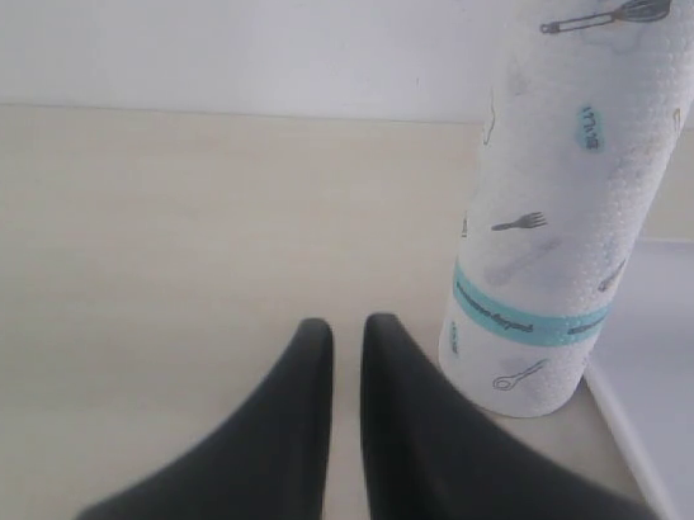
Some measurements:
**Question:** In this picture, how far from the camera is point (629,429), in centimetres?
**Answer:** Looks like 34.1 centimetres.

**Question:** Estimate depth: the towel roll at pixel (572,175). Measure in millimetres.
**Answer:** Around 257 millimetres.

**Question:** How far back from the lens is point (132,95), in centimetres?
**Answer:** The depth is 64.3 centimetres.

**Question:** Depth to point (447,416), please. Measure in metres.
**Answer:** Estimated at 0.082 metres.

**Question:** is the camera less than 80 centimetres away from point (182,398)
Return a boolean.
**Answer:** true

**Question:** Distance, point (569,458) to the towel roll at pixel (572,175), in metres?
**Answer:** Somewhere around 0.157 metres.

